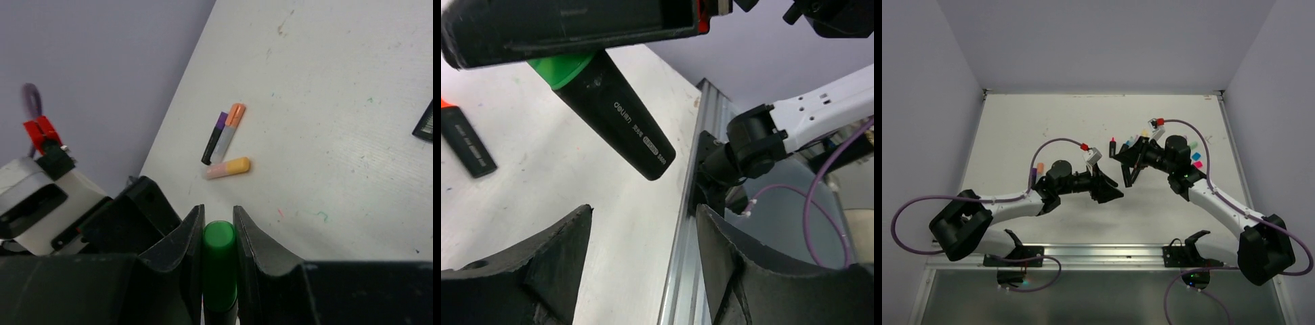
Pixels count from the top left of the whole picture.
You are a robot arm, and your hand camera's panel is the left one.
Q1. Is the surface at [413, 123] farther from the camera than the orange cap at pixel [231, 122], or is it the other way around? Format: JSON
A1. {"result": "orange cap at pixel [231, 122]"}

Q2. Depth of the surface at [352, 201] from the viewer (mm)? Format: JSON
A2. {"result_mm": 295}

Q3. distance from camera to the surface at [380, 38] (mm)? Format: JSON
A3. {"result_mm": 319}

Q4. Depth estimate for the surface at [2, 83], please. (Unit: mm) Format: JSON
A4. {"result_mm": 558}

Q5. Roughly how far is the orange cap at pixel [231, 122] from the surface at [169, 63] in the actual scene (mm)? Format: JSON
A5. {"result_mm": 355}

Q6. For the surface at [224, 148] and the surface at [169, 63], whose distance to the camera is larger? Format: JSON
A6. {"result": "surface at [169, 63]"}

